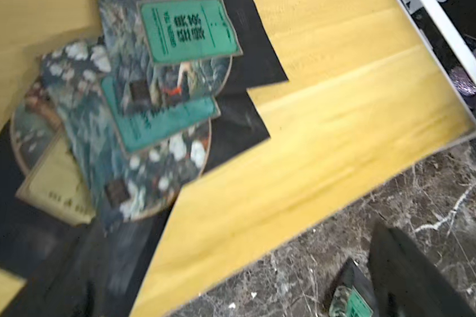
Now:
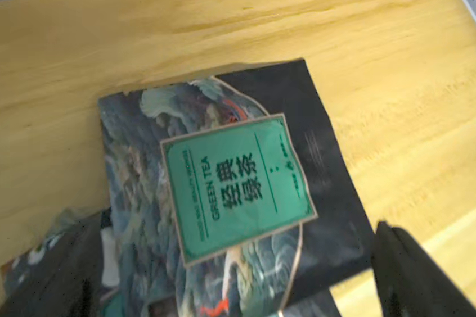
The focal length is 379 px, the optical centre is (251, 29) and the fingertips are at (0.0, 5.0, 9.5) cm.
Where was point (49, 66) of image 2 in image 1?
out of view
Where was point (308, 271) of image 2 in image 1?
[235, 81]
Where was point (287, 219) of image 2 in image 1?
[222, 51]
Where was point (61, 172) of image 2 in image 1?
[70, 18]
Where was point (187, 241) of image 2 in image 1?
[154, 54]
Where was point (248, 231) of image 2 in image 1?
[195, 54]
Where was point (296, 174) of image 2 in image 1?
[229, 29]
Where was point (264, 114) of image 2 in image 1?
out of view
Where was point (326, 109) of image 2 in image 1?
out of view
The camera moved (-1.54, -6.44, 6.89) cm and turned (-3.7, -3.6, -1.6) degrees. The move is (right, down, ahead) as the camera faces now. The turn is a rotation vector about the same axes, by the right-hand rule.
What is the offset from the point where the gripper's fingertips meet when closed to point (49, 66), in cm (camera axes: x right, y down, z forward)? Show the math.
Match in image 1: out of view, so can't triangulate
Depth ~ 13.9 cm
Right of the camera = (x - centre x) * depth / focal length = (49 - 251) * 13.9 / 379 = -7.4 cm
Down from the camera = (y - centre y) * depth / focal length = (66 - 29) * 13.9 / 379 = 1.4 cm
Offset = (right, down, depth) - fingertips = (-7.4, 1.4, 13.9) - (0.0, 5.0, 9.5) = (-7.4, -3.6, 4.4) cm
Between the fingers? no
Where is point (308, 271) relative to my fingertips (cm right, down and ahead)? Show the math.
Match in image 1: (235, 81)
Lens distortion: small
With the camera's turn undone = (235, 81) rotated by (3.7, 3.6, 1.6) degrees = (258, 56)
Parallax in y = 56 - 271 = -215 px
Pixels from centre = 56 - 29 = 27 px
Depth = (focal length * move down - pixels from centre * move ahead) / parallax = (379 * (-6.44) - 27 * 6.89) / (-215) = (-2440.76 - 186.03) / (-215) = -2626.79 / (-215) = 12.2 cm
Right of the camera ~ 1.8 cm
Down from the camera ~ 7.3 cm
Offset = (right, down, depth) - fingertips = (1.8, 7.3, 12.2) - (0.0, 5.0, 9.5) = (1.8, 2.3, 2.7) cm
Between the fingers? no
